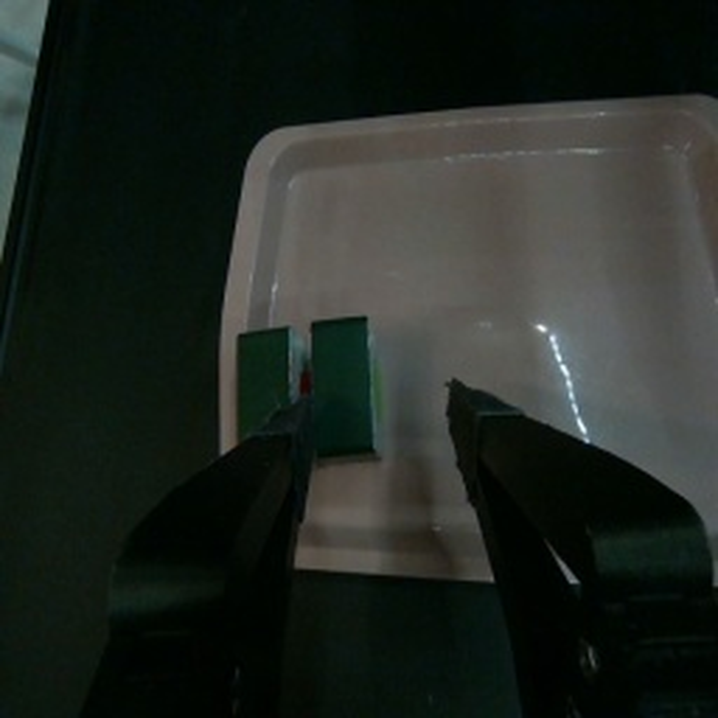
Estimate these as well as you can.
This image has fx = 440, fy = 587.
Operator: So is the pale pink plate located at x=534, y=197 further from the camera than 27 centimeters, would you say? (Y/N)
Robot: N.
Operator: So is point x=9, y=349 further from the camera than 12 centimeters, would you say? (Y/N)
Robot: Y.
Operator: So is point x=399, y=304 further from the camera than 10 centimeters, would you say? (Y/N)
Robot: Y.
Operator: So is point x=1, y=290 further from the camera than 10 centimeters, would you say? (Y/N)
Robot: Y.
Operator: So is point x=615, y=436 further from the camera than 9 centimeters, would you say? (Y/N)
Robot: Y.
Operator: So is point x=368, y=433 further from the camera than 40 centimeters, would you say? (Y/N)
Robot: N.
